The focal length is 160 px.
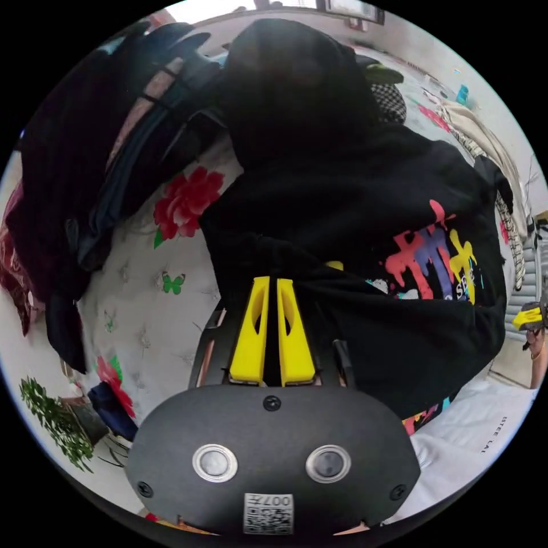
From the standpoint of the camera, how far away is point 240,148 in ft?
0.675

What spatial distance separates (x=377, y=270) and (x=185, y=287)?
12.35 inches

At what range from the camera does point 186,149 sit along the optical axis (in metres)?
0.242

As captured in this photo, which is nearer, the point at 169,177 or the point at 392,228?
the point at 392,228

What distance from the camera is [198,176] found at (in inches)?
10.58

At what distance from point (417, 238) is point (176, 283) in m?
0.427

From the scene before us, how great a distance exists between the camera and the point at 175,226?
0.268 metres

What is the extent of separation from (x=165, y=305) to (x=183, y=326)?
0.191 ft

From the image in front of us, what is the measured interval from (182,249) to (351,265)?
0.286 metres

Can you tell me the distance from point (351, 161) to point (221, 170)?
0.236 meters

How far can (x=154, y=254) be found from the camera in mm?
272

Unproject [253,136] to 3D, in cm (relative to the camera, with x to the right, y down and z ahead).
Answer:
(-3.5, -21.8, 18.8)

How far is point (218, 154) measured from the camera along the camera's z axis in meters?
0.266

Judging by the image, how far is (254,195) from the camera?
0.673ft

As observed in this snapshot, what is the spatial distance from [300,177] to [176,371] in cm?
40.5

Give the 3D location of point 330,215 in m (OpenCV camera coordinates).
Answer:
(0.071, -0.083, 0.196)

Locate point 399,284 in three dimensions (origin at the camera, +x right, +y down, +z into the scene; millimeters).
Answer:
(187, 9, 201)

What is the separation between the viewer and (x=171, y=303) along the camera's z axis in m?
0.260

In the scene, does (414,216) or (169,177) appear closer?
(414,216)

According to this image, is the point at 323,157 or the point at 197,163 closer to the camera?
the point at 323,157

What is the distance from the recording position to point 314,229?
20.4cm
